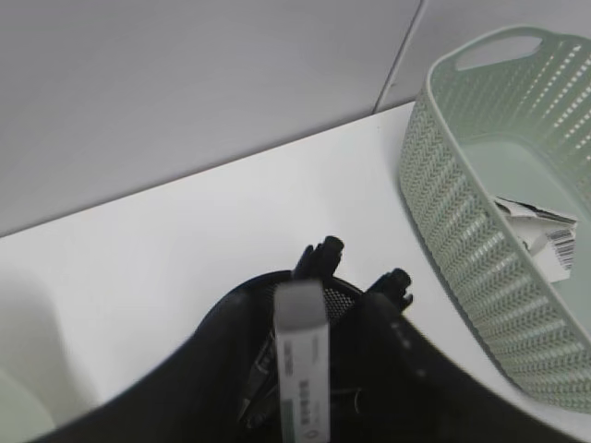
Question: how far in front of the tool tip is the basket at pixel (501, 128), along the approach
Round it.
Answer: roughly 25 centimeters

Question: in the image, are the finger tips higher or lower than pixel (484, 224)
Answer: lower

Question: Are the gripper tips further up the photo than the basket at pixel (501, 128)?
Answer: no

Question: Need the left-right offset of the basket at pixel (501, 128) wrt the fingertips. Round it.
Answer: right: 16 centimeters

